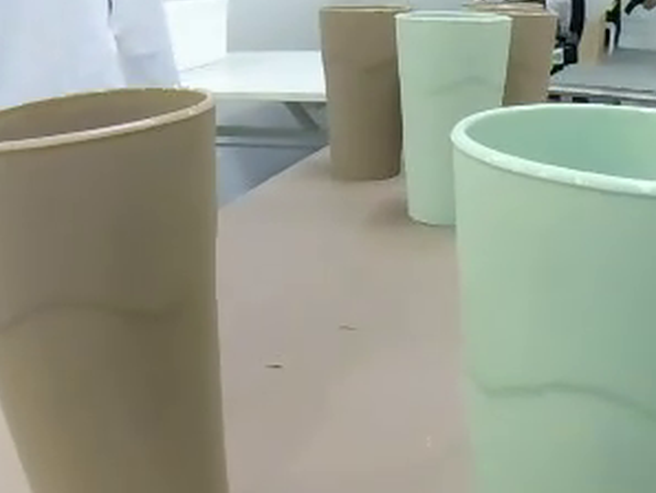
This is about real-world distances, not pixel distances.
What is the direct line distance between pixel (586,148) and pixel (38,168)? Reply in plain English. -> I'd say 0.143m.
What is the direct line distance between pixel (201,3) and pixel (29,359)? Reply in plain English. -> I'd say 1.638m.
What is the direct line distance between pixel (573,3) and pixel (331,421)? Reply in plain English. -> I'd say 0.801m.
